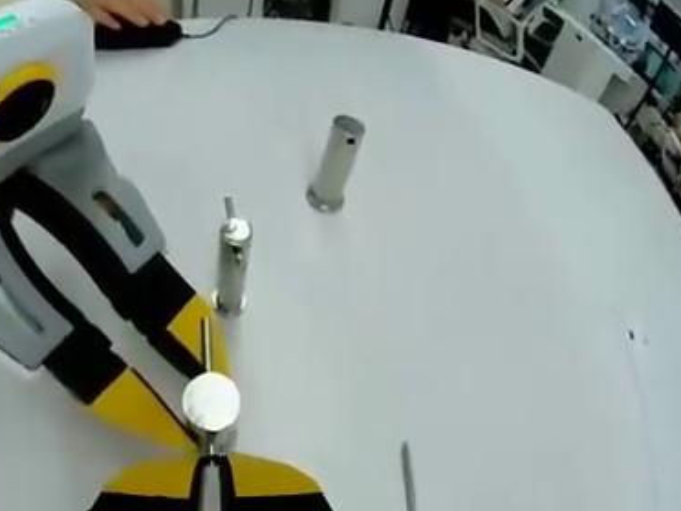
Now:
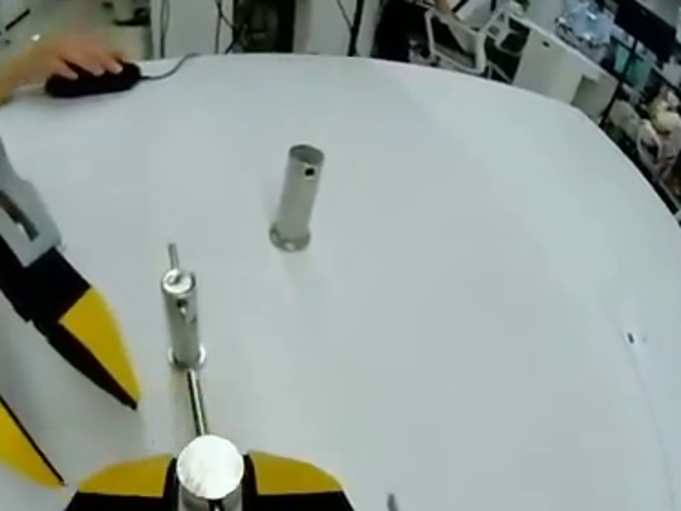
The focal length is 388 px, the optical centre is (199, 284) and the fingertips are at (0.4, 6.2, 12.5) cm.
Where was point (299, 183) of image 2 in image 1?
[340, 151]
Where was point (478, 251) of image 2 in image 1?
[497, 234]
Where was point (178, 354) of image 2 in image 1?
[222, 298]
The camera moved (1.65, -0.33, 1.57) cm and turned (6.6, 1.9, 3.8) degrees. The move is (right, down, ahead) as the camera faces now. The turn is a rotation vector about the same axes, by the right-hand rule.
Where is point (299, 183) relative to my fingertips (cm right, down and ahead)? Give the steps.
Match in image 1: (340, 151)
Lens distortion: too large to triangulate
Depth ≈ 19.5 cm
Right of the camera ≈ 5.3 cm
Down from the camera ≈ -5.3 cm
From the fingertips = (right, down, depth) - fingertips = (5.3, -5.3, 19.5) - (0.4, 6.2, 12.5) = (4.9, -11.5, 7.0) cm
Between the fingers? no
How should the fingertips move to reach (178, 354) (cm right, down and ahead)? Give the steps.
Match in image 1: (222, 298)
Lens distortion: small
Corrected for the turn = (222, 298) rotated by (-6.6, -1.9, -3.8) degrees = (212, 342)
Disparity in x = 212 - 178 = 34 px
Pixels from centre = 212 - 199 = 13 px
Depth = (focal length × move right - pixels from centre × move ahead) / disparity = (388 × 1.65 - 13 × 1.57) / 34 = (640.2 - 20.41) / 34 = 619.79 / 34 = 18.2 cm
Right of the camera = (x - centre x) × depth / focal length = (178 - 199) × 18.2 / 388 = -1.0 cm
Down from the camera = (y - centre y) × depth / focal length = (354 - 284) × 18.2 / 388 = 3.3 cm
From the fingertips = (right, down, depth) - fingertips = (-1.0, 3.3, 18.2) - (0.4, 6.2, 12.5) = (-1.4, -2.9, 5.7) cm
Between the fingers? no
